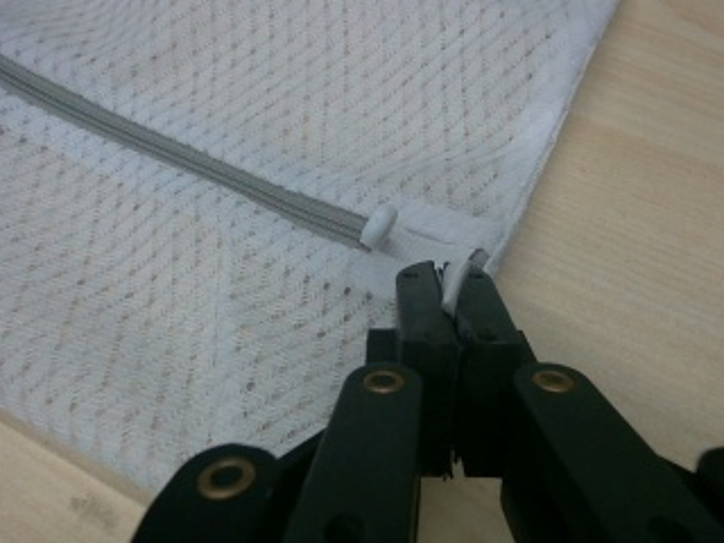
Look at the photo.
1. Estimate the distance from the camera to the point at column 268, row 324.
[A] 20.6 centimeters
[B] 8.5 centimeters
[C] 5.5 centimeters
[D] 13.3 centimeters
D
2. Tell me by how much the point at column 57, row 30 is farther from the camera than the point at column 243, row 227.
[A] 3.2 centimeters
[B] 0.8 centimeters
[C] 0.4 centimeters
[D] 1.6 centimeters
A
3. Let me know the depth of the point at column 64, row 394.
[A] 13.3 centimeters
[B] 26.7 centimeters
A
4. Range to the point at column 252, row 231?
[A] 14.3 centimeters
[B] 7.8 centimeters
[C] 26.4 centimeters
A
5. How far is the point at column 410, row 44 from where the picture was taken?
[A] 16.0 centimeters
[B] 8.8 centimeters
A
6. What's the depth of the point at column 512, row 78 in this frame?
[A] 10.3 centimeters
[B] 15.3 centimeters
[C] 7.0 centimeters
B
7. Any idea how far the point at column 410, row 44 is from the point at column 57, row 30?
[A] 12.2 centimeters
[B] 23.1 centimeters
A
